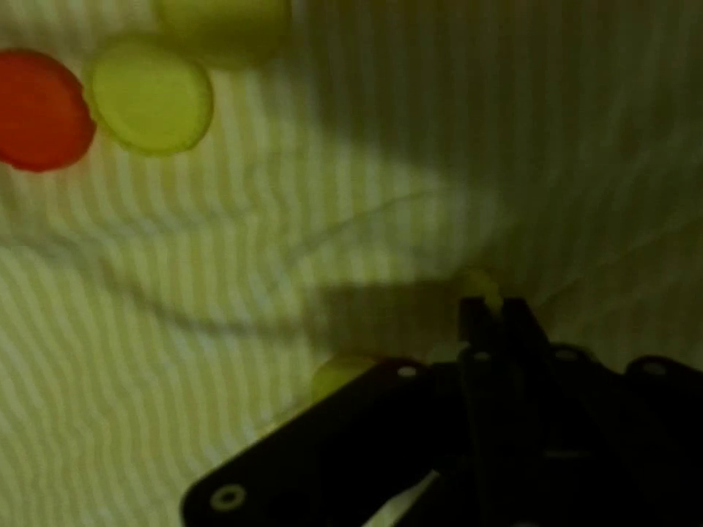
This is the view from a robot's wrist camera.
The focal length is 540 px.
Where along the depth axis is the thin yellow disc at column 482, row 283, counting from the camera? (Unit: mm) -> About 160mm.
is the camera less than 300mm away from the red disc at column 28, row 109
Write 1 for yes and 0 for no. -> 1
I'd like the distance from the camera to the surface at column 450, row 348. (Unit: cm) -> About 17.6cm.
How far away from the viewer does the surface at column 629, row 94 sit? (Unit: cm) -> About 13.7cm.
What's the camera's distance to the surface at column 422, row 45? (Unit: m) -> About 0.141m.
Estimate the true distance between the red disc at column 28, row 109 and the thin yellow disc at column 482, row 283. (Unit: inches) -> About 5.4in.
